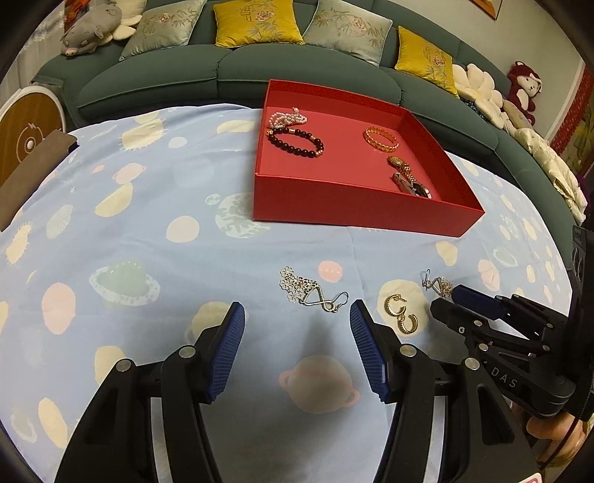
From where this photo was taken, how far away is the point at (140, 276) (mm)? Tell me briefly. In camera coordinates, the point at (140, 276) has a depth of 145 millimetres.
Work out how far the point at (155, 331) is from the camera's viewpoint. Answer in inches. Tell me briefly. From the lens, the point at (155, 331) is about 5.0 inches away.
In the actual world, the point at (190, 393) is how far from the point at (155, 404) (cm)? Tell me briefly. The distance separating the point at (190, 393) and the point at (155, 404) is roughly 9.0 centimetres.
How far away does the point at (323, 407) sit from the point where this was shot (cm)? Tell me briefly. The estimated depth of the point at (323, 407) from the camera is 12.1 centimetres.
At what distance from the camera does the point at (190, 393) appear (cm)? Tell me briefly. The distance from the camera to the point at (190, 393) is 5.5 centimetres.
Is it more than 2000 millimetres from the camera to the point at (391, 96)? No
